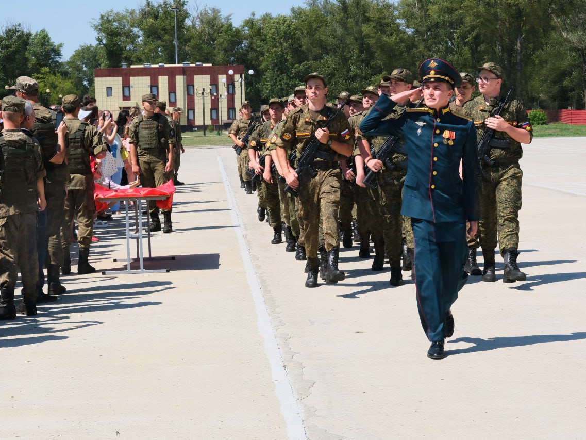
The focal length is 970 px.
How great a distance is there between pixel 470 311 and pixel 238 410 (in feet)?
11.4

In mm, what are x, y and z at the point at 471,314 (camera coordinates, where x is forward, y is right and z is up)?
(8516, 1568, -827)

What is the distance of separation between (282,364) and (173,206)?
48.0 ft

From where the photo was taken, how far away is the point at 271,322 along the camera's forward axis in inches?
332

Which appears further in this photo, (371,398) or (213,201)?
(213,201)

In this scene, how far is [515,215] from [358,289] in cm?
180

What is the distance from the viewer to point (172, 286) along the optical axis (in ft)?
34.8

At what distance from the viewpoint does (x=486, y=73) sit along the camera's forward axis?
32.8 ft

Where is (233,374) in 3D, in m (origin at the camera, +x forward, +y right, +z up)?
(6.64, -0.41, -1.05)

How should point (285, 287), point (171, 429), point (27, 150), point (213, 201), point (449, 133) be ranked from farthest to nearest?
point (213, 201) > point (285, 287) > point (27, 150) > point (449, 133) > point (171, 429)

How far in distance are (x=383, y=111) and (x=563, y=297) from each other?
2.97 metres

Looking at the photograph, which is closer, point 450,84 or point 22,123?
point 450,84

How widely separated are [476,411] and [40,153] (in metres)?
4.93

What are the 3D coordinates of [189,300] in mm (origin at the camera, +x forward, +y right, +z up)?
(9640, -1023, -803)

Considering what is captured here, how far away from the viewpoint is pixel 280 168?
1013 centimetres

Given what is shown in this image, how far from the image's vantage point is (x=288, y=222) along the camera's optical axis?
42.0 ft

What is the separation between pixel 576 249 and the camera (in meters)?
12.4

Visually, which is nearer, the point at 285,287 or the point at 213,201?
the point at 285,287

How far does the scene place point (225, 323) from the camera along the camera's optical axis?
332 inches

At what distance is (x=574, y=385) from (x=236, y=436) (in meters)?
2.24

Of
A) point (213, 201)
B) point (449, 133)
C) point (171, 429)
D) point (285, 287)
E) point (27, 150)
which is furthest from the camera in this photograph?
point (213, 201)

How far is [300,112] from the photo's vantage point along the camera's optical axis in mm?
10336

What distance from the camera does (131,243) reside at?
15.1 m
